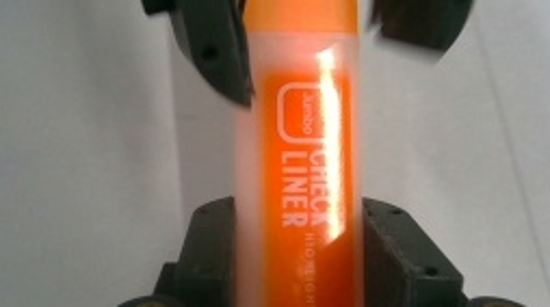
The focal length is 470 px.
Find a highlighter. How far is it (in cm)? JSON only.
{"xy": [302, 221], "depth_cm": 8.1}
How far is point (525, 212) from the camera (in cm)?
14.4
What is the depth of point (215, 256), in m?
0.072
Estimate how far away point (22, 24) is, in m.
0.147
